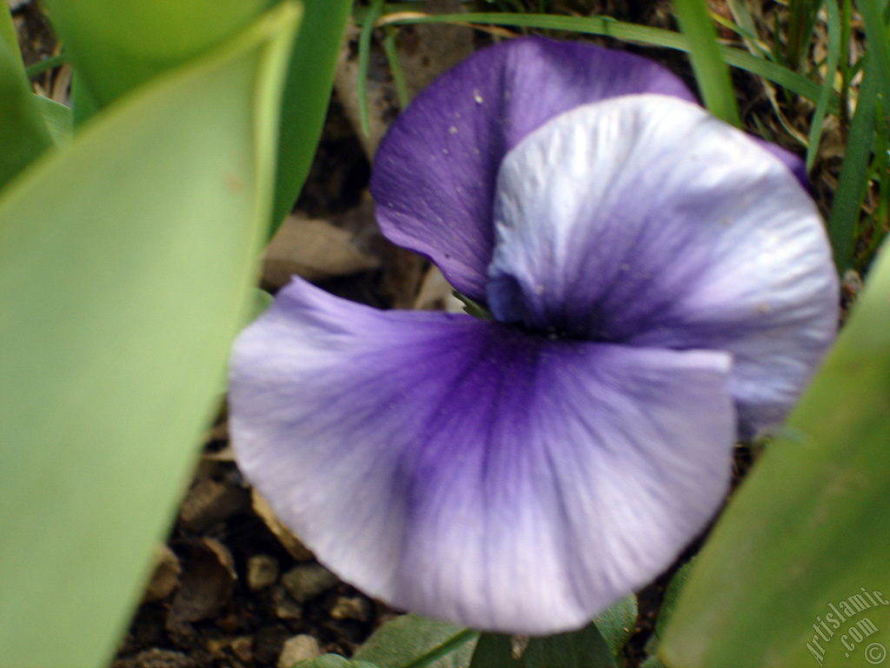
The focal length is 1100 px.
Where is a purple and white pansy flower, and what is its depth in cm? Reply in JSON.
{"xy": [564, 358], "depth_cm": 9.8}
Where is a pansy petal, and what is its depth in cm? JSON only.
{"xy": [479, 457], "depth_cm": 9.5}
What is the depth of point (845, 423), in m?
0.085
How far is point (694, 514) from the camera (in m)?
0.088
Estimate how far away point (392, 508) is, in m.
0.094
